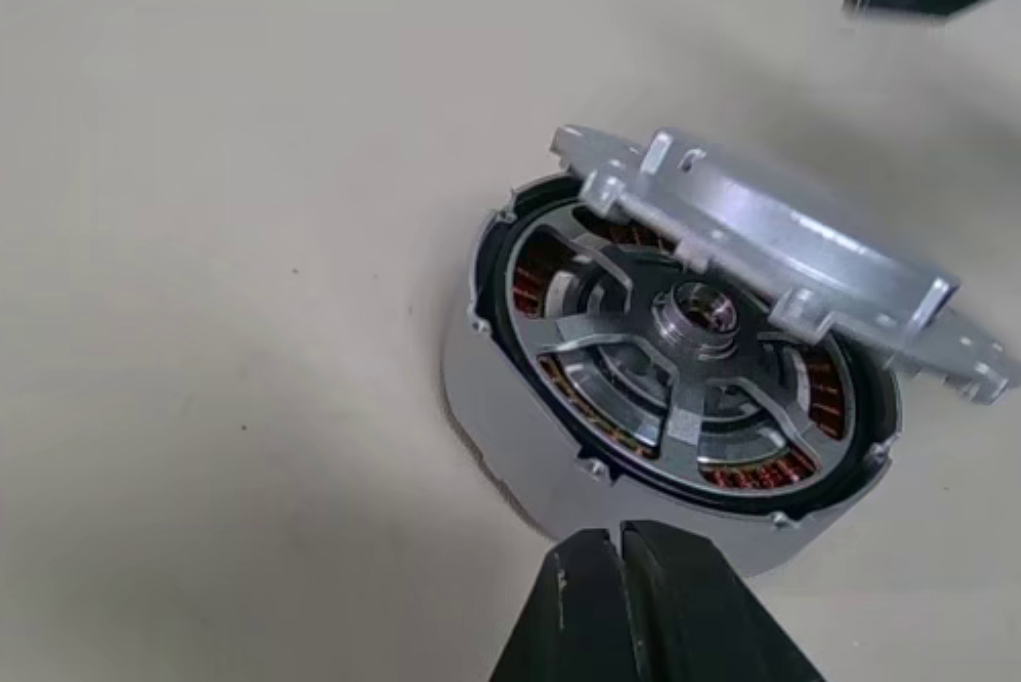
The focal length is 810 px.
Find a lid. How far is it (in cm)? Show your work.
Location: (735, 214)
Endpoints: (593, 129), (1007, 388)
Apparent size = √((1007 - 593)² + (388 - 129)²) = 488 px
Physical size ≈ 8.8 cm
Depth = focal length · physical size / apparent size = 810 · 8.8 / 488 = 14.6 cm
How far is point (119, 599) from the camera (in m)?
0.123
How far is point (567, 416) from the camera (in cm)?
13.6
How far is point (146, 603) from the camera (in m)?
0.124
